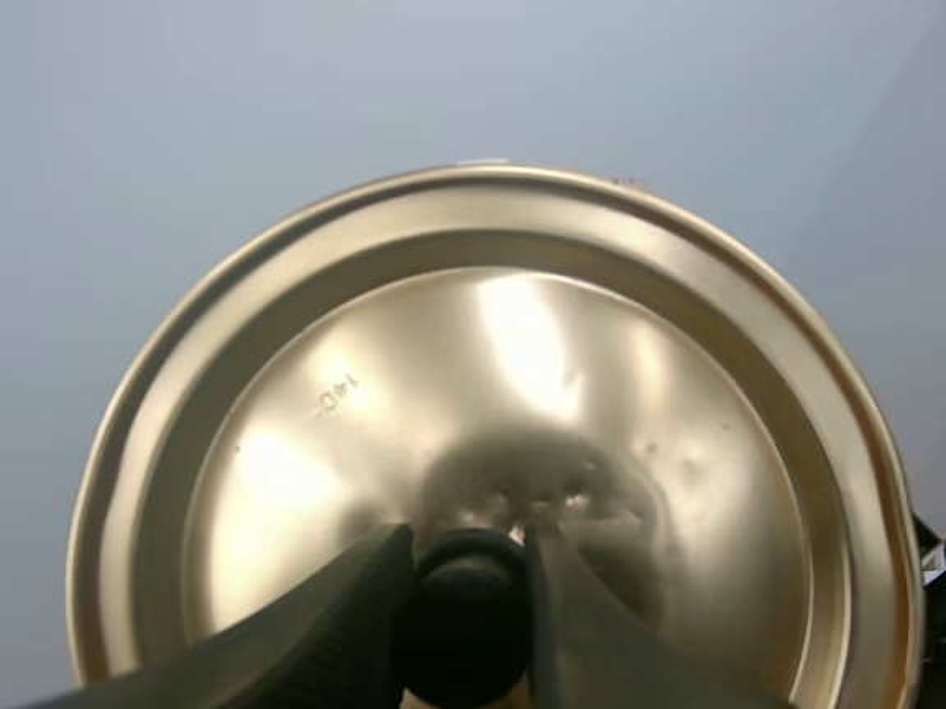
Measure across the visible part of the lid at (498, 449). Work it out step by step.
Real size ≈ 16.2 cm
Endpoints: (115, 398), (906, 505)
Apparent size = √((906 - 115)² + (505 - 398)²) = 798 px
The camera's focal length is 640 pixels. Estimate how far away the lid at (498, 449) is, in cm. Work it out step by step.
Depth = focal length · real size / apparent size = 640 · 16.2 / 798 = 13.0 cm
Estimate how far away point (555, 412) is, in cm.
13.7
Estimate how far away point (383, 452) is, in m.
0.14
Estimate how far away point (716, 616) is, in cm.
13.5
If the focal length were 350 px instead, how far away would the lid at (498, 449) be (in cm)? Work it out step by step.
Depth = focal length · real size / apparent size = 350 · 16.2 / 798 = 7.1 cm
